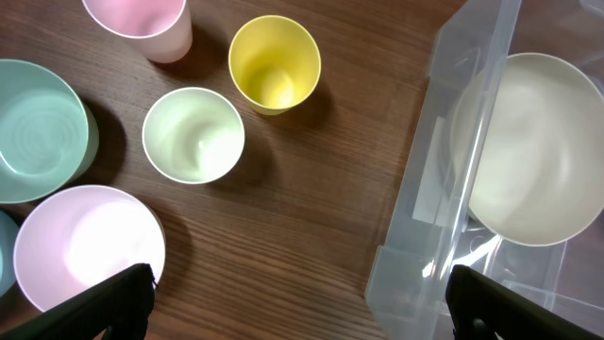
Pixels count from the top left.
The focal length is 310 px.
**Question:** Compute the distance from the fingertips to the yellow cup at (x=274, y=53). A rough figure will do.
**Answer:** 26 cm

**Question:** Estimate how far the pink bowl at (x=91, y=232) sits to the left or right of the gripper tips. A rough figure will do.
**Answer:** left by 21 cm

**Question:** How far is the pink cup at (x=149, y=22) from the fingertips, broken down into sideways, up-down and forward-back? A rough figure will do.
**Answer:** left by 16 cm, then up by 7 cm, then forward by 28 cm

**Question:** How close are the fingertips to the pale green cup at (x=49, y=131), distance-wise? A rough figure will do.
**Answer:** 33 cm

